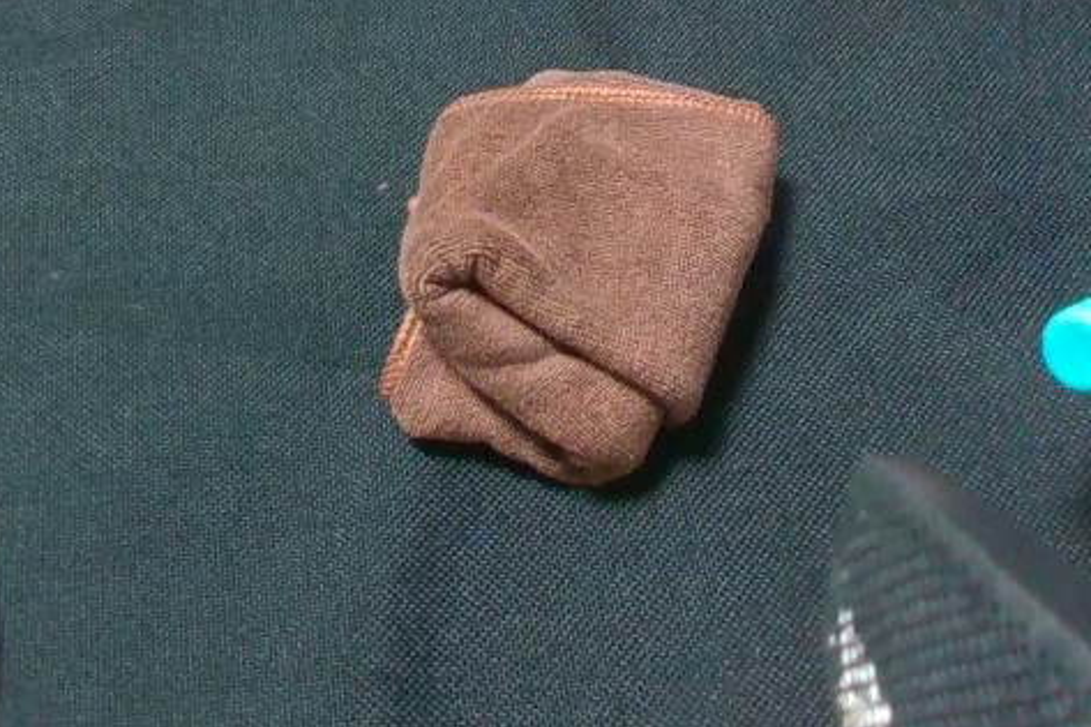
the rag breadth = 8.8 centimetres
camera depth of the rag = 36.1 centimetres
